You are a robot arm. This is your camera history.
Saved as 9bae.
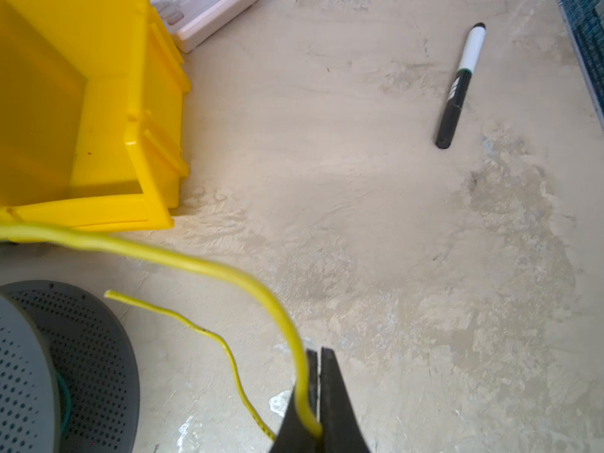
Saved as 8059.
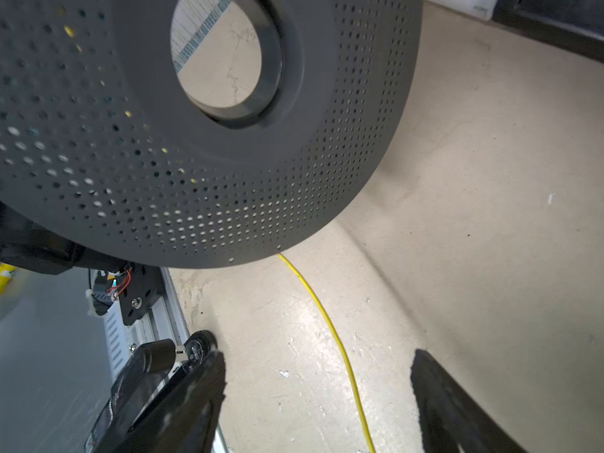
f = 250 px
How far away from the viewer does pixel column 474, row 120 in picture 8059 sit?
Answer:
7.6 in
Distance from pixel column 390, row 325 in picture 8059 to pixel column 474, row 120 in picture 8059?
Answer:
6.5 in
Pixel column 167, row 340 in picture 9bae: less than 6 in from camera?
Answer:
Nope
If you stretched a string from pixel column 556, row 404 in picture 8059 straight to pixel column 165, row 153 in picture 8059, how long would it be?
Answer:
9.1 in
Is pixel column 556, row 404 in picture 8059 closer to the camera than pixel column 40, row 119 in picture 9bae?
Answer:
Yep
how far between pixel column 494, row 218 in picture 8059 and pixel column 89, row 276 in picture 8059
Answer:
21.3 in
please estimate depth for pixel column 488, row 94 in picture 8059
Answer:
7.6 in
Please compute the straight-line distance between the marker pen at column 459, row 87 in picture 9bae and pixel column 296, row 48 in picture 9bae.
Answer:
6.9 in
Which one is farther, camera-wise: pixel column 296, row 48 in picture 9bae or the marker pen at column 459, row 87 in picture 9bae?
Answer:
Pixel column 296, row 48 in picture 9bae
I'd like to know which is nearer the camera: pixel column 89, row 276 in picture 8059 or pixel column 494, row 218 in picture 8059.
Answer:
Pixel column 494, row 218 in picture 8059
